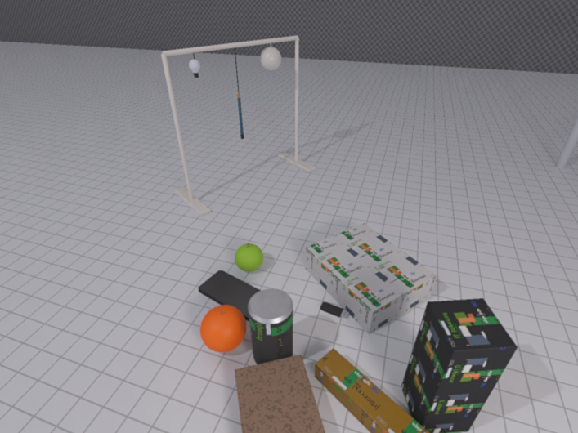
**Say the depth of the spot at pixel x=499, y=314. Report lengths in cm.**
63.8 cm.

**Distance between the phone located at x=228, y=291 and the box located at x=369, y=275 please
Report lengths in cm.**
27.1 cm.

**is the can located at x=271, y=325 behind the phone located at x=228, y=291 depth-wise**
No.

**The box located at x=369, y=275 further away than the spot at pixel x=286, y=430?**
Yes.

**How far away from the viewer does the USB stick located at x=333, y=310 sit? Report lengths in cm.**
63.9 cm.

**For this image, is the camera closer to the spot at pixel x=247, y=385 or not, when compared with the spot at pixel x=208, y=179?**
Yes.

